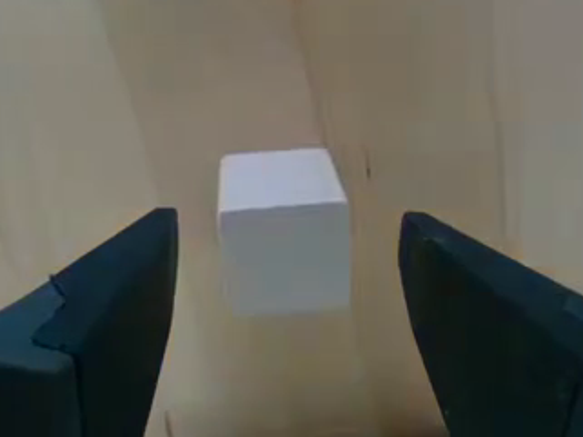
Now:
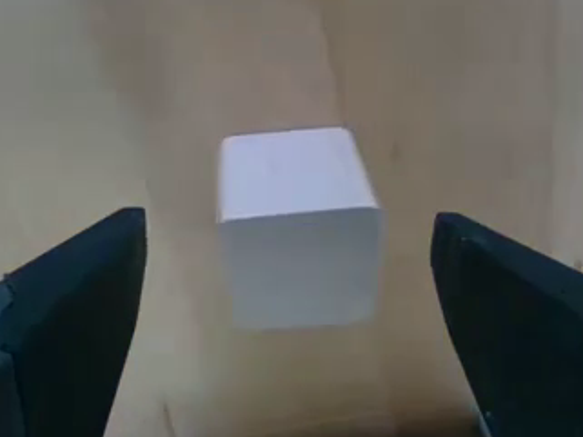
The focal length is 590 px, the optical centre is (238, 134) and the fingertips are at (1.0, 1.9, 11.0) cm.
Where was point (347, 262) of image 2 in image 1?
[325, 250]
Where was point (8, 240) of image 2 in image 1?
[35, 247]
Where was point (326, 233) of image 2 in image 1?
[306, 222]
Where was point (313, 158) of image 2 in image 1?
[296, 167]
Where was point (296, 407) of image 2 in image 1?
[291, 417]
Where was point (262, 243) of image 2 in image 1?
[252, 238]
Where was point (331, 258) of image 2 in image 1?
[312, 246]
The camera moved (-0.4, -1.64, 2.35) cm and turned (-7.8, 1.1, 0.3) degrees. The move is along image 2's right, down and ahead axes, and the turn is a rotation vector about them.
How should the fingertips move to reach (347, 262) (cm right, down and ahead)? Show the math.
In image 1: (325, 250)
Lens distortion: small
With the camera's turn undone = (325, 250) rotated by (7.8, -1.1, -0.3) degrees = (312, 168)
Disparity in y = 168 − 262 = -94 px
Pixels from centre = 168 − 134 = 34 px
Depth = (focal length × move down − pixels from centre × move ahead) / disparity = (590 × (-1.64) − 34 × 2.35) / (-94) = (-967.6 − 79.9) / (-94) = -1047.5 / (-94) = 11.1 cm
Right of the camera = (x − centre x) × depth / focal length = (347 − 238) × 11.1 / 590 = 2.1 cm
Down from the camera = (y − centre y) × depth / focal length = (262 − 134) × 11.1 / 590 = 2.4 cm
From the fingertips = (right, down, depth) − fingertips = (2.1, 2.4, 11.1) − (1.0, 1.9, 11.0) = (1.1, 0.5, 0.1) cm
Between the fingers? yes
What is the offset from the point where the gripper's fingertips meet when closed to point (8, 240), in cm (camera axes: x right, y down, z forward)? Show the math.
In image 1: (35, 247)
Lens distortion: small
With the camera's turn undone = (35, 247) rotated by (7.8, -1.1, -0.3) degrees = (26, 167)
Disparity in y = 167 − 240 = -73 px
Pixels from centre = 167 − 134 = 33 px
Depth = (focal length × move down − pixels from centre × move ahead) / disparity = (590 × (-1.64) − 33 × 2.35) / (-73) = (-967.6 − 77.55) / (-73) = -1045.15 / (-73) = 14.3 cm
Right of the camera = (x − centre x) × depth / focal length = (8 − 238) × 14.3 / 590 = -5.6 cm
Down from the camera = (y − centre y) × depth / focal length = (240 − 134) × 14.3 / 590 = 2.6 cm
From the fingertips = (right, down, depth) − fingertips = (-5.6, 2.6, 14.3) − (1.0, 1.9, 11.0) = (-6.6, 0.7, 3.3) cm
Between the fingers? no
